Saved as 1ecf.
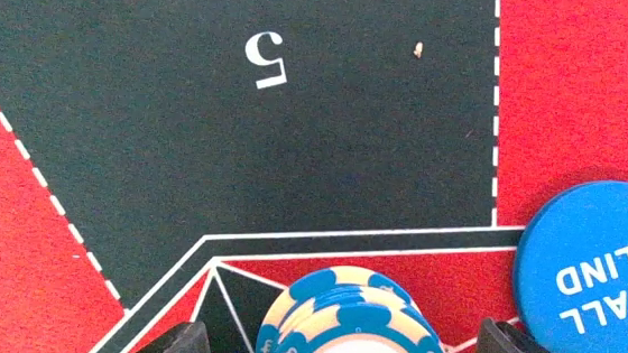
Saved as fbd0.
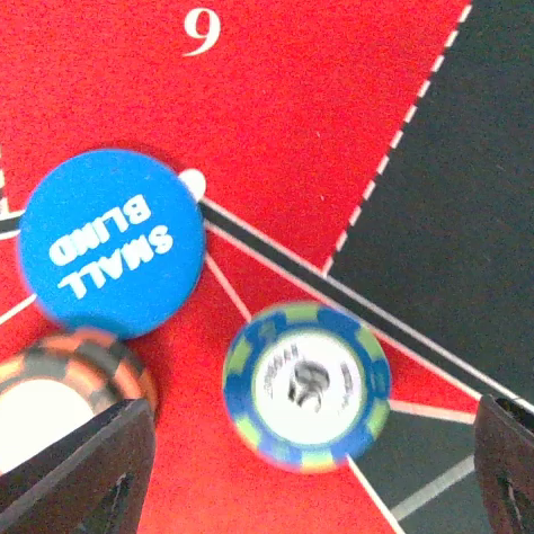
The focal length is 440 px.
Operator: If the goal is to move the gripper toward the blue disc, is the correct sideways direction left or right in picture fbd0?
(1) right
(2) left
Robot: (2) left
